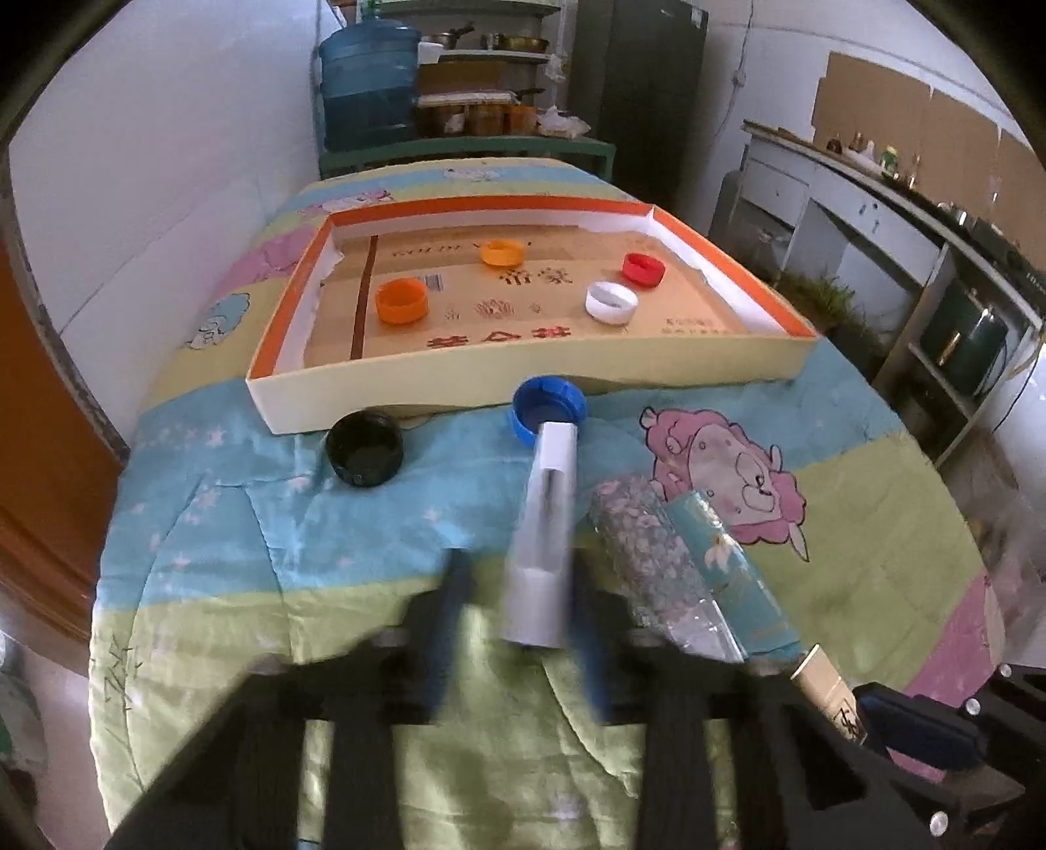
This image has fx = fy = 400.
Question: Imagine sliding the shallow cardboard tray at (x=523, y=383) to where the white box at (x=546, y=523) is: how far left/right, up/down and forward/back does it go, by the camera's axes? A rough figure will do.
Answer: Right 0.01 m / down 0.05 m / back 0.04 m.

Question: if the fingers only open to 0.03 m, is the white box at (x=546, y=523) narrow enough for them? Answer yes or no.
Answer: Yes.

